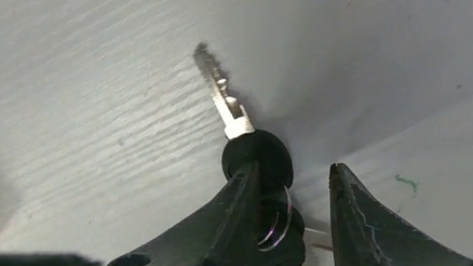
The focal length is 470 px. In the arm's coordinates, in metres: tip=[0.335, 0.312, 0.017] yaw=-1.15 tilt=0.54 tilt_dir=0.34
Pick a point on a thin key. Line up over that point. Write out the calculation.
Thin key: at (232, 112)
Going straight down, the gripper lands at: (293, 163)
Error right in the image ≈ -0.020 m
Error up in the image ≈ 0.018 m
Image right, in the arm's axes = (cos(yaw), sin(yaw)) = (cos(-1.15), sin(-1.15)) = (0.408, -0.913)
Image up, in the arm's axes = (-sin(yaw), cos(yaw)) = (0.913, 0.408)
Move = error right × image right + error up × image up = -0.020 × (0.408, -0.913) + 0.018 × (0.913, 0.408) = (0.008, 0.026) m
New position = tip + move = (0.335, 0.312) + (0.008, 0.026) = (0.343, 0.338) m
Length of the move = √(0.008² + 0.026²) = 0.027 m
Already lined up (within 0.02 m)? 0.027 ≥ 0.02, so no
